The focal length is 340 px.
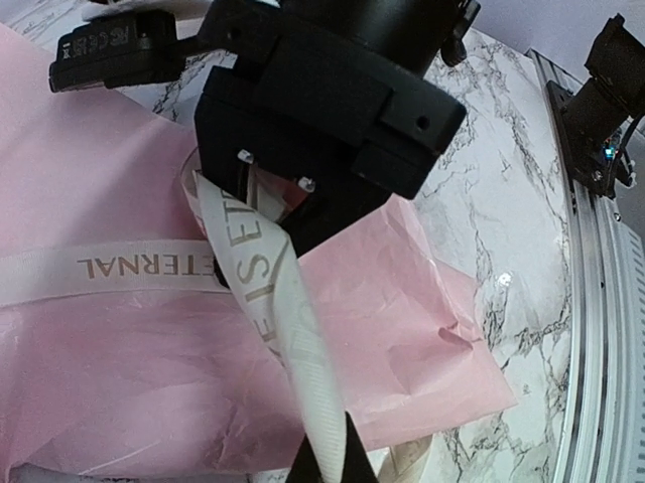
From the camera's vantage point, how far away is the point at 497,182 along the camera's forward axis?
0.752 feet

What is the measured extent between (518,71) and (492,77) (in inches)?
3.05

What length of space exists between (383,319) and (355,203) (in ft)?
0.231

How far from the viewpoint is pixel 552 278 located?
19.8 cm

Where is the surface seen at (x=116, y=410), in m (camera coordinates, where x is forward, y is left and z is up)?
(0.113, 0.090, -0.068)

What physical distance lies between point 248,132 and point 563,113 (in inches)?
15.06

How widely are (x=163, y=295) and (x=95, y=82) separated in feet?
0.311

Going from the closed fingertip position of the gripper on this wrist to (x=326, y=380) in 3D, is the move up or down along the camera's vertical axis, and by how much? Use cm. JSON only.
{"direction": "up", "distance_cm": 1.8}

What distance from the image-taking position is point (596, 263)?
0.220m

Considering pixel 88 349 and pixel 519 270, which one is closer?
pixel 88 349

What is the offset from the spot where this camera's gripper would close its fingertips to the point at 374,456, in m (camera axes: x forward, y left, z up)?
(0.038, -0.019, -0.039)

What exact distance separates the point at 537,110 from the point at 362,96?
350mm

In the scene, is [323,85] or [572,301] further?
[572,301]

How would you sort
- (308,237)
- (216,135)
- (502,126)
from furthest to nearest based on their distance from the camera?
(502,126), (308,237), (216,135)

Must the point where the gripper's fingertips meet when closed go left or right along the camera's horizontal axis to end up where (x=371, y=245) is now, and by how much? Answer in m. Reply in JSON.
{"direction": "right", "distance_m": 0.019}

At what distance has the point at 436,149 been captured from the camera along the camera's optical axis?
0.248 ft

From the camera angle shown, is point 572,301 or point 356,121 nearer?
point 356,121

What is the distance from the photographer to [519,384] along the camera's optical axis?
0.159 metres

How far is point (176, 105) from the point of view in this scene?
0.678 feet

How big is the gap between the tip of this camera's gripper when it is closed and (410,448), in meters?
0.067

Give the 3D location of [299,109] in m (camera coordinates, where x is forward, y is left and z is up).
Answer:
(0.072, 0.007, 0.031)

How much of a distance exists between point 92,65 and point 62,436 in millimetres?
149

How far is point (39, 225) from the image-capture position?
5.27 inches

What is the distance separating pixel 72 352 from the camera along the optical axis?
4.68 inches

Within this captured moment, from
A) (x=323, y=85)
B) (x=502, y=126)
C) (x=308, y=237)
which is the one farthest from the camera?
(x=502, y=126)

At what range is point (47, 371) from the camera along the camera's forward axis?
110 mm

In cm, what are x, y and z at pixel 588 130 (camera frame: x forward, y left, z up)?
(28.0, -28.1, 12.8)
